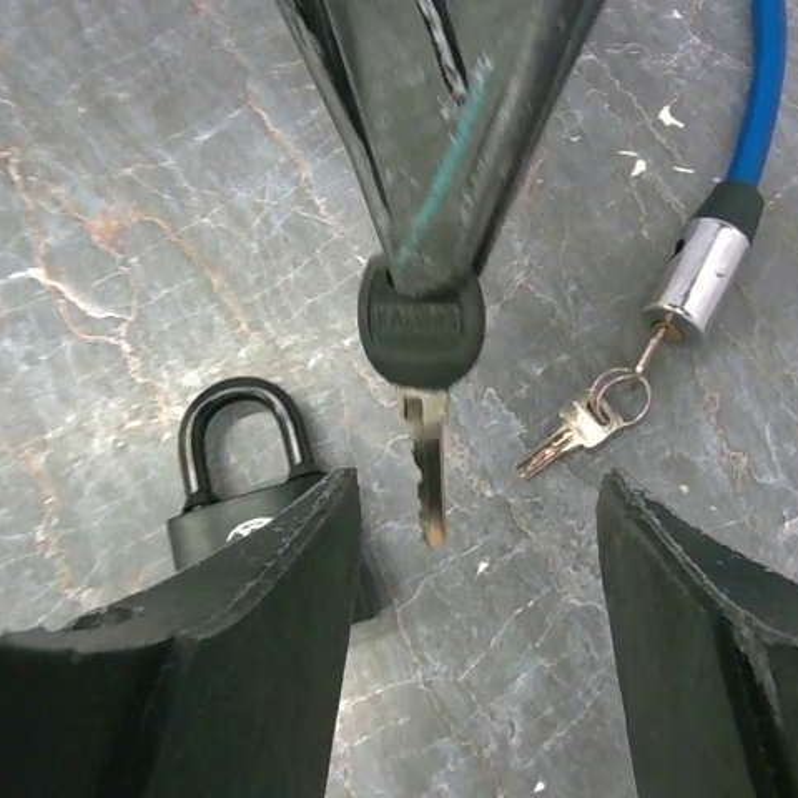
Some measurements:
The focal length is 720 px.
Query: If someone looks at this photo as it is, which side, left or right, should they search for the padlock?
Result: left
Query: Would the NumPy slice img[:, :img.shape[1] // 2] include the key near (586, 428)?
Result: no
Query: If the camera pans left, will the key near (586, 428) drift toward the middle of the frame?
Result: no
